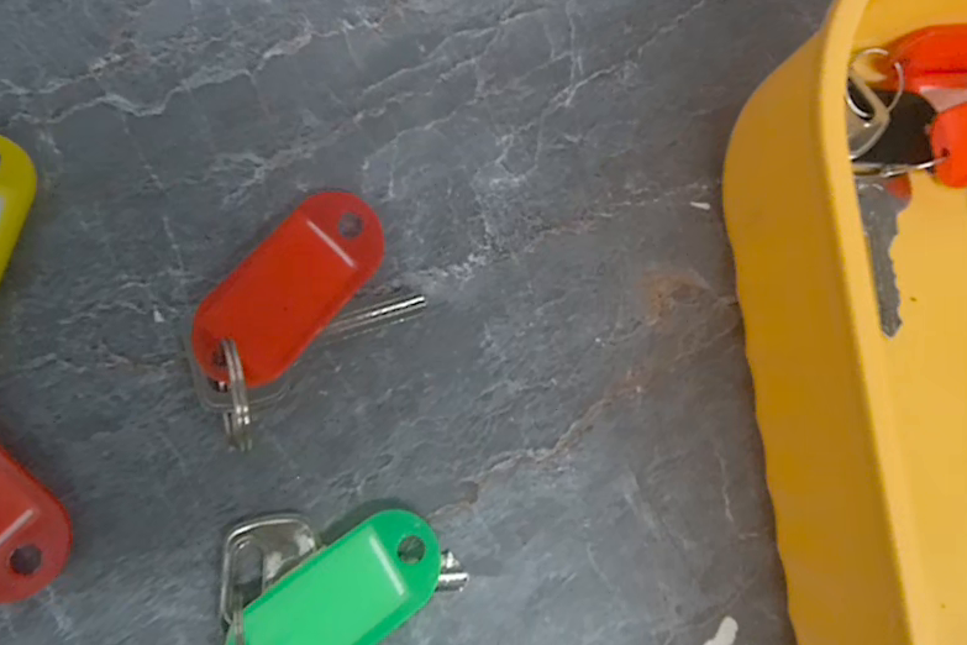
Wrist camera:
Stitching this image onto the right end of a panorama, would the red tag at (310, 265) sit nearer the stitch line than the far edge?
yes
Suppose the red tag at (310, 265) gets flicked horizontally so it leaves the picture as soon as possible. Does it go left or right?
left
